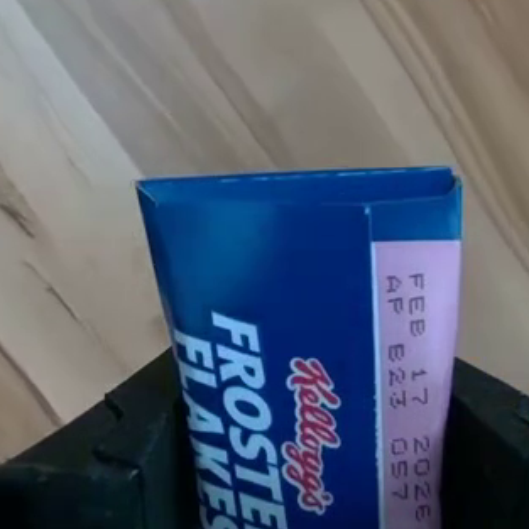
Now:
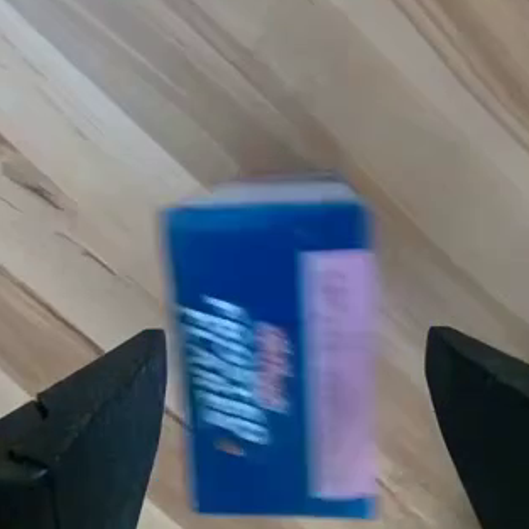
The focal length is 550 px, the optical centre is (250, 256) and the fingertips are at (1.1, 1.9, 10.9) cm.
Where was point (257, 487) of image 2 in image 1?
out of view
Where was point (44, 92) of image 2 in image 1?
[44, 111]
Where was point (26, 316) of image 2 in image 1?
out of view
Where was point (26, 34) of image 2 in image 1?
[39, 51]
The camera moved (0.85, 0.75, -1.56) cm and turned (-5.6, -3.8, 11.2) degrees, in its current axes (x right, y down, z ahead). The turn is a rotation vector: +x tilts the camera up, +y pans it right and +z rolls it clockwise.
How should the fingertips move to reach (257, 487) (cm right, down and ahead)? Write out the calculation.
Same point in image 1: out of view, so can't triangulate
Estimated depth ≈ 12.6 cm
Right of the camera = (x - centre x) · depth / focal length = (257 - 250) · 12.6 / 550 = 0.2 cm
Down from the camera = (y - centre y) · depth / focal length = (487 - 256) · 12.6 / 550 = 5.3 cm
Offset = (right, down, depth) - fingertips = (0.2, 5.3, 12.6) - (1.1, 1.9, 10.9) = (-0.9, 3.4, 1.7) cm
Between the fingers? no
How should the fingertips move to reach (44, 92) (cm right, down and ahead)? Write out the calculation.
Same point in image 1: (44, 111)
Lens distortion: small
Without the rotation = (44, 111) rotated by (5.6, 3.8, -11.2) degrees = (50, 96)
Disparity in x = 50 - 44 = 6 px, too small to triangulate
Estimated depth ≈ 23.2 cm
Right of the camera = (x - centre x) · depth / focal length = (44 - 250) · 23.2 / 550 = -8.7 cm
Down from the camera = (y - centre y) · depth / focal length = (92 - 256) · 23.2 / 550 = -6.9 cm
Offset = (right, down, depth) - fingertips = (-8.7, -6.9, 23.2) - (1.1, 1.9, 10.9) = (-9.8, -8.8, 12.3) cm
Between the fingers? no
